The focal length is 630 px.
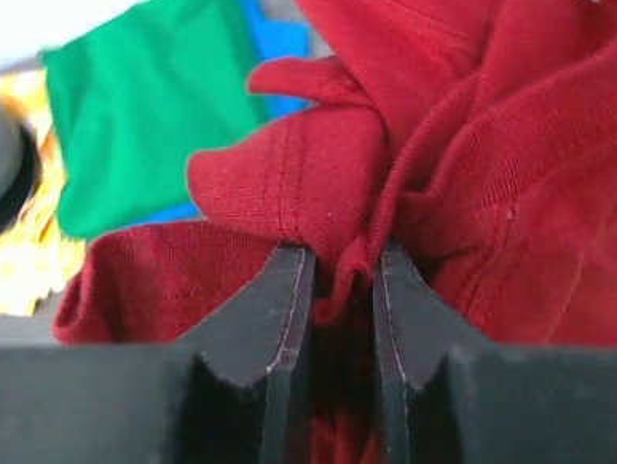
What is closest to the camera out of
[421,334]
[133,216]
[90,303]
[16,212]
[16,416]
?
[16,416]

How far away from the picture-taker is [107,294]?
4.74 inches

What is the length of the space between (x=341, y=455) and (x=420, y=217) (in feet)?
0.157

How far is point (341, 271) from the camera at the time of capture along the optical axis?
0.115 metres

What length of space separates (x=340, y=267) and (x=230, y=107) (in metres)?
0.434

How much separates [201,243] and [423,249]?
0.046 metres

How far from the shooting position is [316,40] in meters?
0.586

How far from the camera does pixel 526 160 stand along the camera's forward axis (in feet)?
0.418

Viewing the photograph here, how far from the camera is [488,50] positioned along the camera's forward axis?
137 mm

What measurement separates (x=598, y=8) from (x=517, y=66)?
30mm

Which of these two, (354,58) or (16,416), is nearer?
(16,416)

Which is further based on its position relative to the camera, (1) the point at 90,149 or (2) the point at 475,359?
(1) the point at 90,149

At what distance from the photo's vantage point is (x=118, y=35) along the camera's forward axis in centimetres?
57.0

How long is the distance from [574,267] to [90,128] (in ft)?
1.725

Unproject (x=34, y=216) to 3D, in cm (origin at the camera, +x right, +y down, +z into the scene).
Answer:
(-27.8, -1.8, 65.8)

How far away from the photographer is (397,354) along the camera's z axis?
76 millimetres

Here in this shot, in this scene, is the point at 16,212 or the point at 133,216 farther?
the point at 16,212

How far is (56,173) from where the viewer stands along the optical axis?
65.4 cm

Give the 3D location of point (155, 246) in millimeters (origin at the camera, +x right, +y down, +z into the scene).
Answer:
(-28, 2, 120)

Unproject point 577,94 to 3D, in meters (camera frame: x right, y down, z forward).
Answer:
(0.058, -0.029, 0.128)

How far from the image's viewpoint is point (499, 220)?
0.418 ft

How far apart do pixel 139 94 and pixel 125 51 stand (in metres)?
0.047

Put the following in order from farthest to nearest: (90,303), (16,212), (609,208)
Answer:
(16,212) > (609,208) > (90,303)
